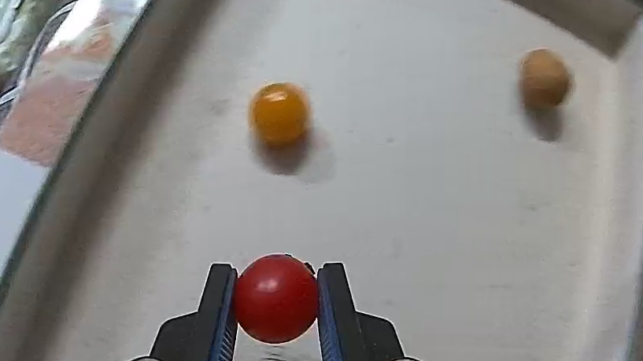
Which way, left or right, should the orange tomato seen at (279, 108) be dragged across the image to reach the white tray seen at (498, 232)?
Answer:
right
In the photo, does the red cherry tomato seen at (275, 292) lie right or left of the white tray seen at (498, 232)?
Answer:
left
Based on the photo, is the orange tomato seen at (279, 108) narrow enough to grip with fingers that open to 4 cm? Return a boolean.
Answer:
true
